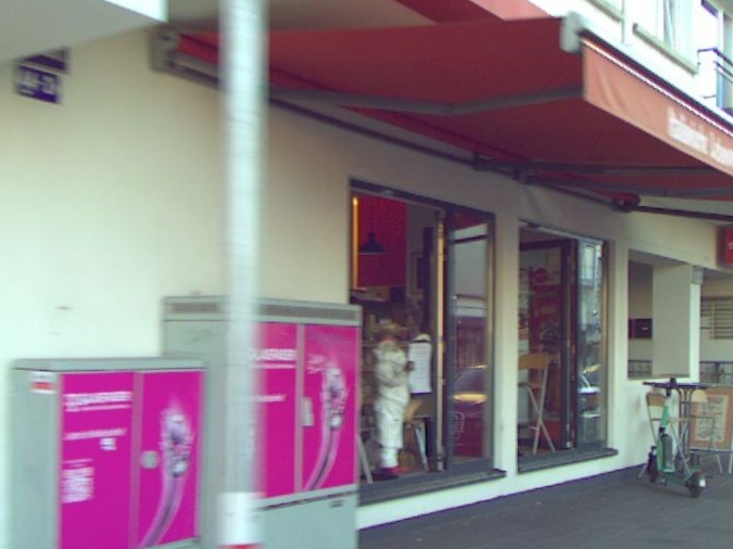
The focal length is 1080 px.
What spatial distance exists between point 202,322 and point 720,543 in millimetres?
4798

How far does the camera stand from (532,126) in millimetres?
8576

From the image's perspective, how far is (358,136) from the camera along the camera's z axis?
8220 millimetres

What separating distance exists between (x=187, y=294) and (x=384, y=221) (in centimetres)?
892

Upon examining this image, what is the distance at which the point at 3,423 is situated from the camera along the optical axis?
5274 mm

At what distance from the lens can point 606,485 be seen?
477 inches

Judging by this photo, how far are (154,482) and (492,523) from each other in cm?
426

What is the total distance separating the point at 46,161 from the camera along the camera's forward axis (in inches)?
221

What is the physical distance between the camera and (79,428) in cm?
524

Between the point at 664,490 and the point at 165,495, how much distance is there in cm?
750

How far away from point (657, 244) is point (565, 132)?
19.1ft

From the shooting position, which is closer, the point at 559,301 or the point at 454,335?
the point at 454,335

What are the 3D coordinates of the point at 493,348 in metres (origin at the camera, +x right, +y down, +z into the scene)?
(1.16, 0.68, 10.27)

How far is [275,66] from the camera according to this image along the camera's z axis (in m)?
2.17

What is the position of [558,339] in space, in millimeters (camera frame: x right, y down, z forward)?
(2141, 718, 12578)

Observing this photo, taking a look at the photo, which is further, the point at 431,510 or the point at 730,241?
the point at 730,241

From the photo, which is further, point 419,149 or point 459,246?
point 459,246

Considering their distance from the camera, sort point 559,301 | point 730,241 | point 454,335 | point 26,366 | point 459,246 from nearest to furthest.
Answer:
point 26,366 < point 454,335 < point 459,246 < point 559,301 < point 730,241

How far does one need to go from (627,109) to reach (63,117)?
9.42 ft

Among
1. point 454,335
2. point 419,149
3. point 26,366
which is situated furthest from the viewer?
point 454,335

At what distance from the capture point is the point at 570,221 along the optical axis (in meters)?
11.7

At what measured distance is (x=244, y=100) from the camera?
2.27 m

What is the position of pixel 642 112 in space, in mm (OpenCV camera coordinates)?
(1332, -759, 5593)
